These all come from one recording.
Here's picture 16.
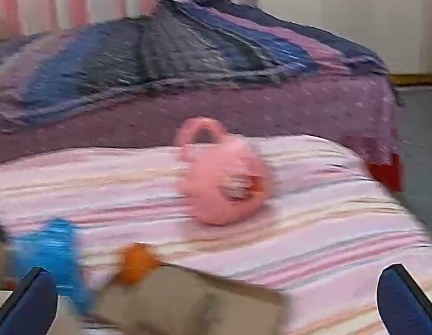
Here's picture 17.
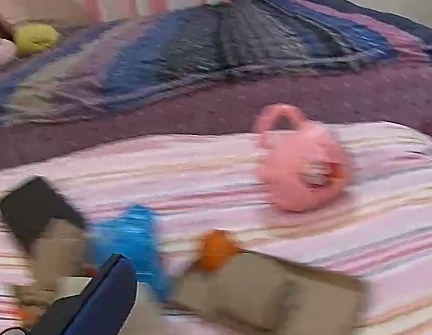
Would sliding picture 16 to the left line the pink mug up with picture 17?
no
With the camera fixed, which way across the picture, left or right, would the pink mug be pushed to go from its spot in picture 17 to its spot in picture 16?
left
